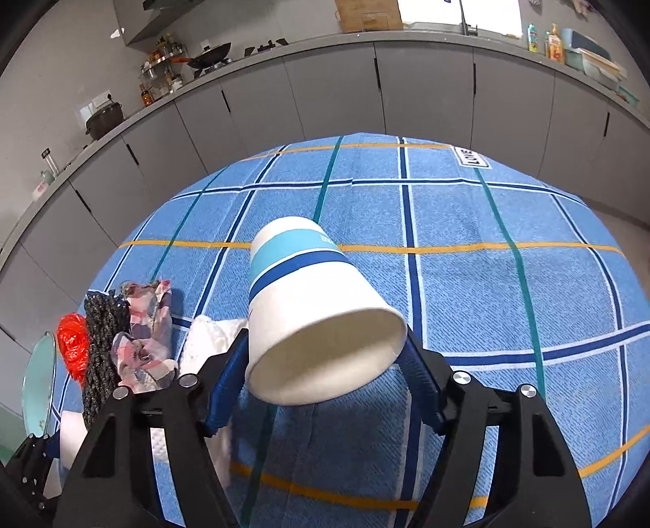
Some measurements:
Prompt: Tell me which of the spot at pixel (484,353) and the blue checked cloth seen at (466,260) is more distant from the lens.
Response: The blue checked cloth seen at (466,260).

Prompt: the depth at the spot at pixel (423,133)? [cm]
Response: ~99.7 centimeters.

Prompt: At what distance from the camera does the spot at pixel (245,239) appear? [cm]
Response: ~21.2 centimeters.

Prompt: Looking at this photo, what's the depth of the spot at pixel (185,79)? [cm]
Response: ~145.4 centimeters.

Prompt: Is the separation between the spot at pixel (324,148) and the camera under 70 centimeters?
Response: Yes.

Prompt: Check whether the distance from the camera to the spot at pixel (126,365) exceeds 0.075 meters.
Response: Yes.

